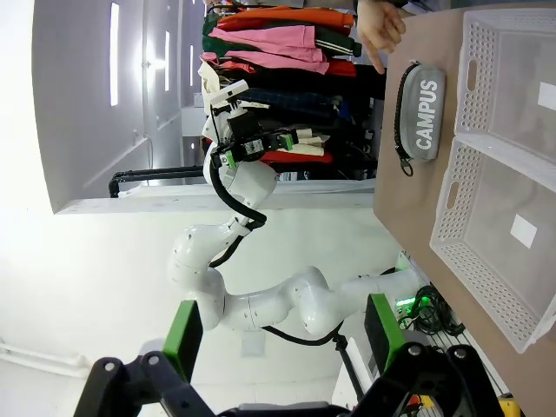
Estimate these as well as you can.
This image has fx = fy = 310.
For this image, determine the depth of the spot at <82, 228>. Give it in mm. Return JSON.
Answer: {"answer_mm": 1708}
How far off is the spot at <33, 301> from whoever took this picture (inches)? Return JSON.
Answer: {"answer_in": 72.9}
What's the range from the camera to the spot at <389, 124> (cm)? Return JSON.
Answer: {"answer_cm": 82.2}
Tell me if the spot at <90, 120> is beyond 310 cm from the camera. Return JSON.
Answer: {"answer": false}
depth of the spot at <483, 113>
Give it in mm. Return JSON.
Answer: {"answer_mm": 432}
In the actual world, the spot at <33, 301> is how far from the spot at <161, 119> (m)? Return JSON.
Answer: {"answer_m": 3.037}
